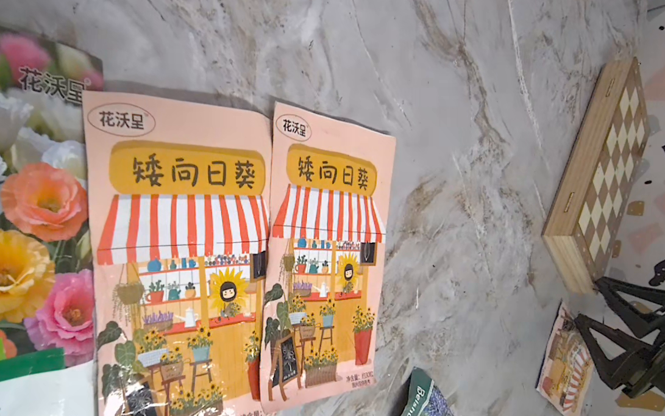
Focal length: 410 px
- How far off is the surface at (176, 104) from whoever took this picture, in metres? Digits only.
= 0.199
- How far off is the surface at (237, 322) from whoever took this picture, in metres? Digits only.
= 0.222
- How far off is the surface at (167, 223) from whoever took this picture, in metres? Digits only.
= 0.193
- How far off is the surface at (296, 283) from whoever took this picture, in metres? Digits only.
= 0.255
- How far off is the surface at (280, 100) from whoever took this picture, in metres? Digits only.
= 0.252
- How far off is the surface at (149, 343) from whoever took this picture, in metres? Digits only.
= 0.184
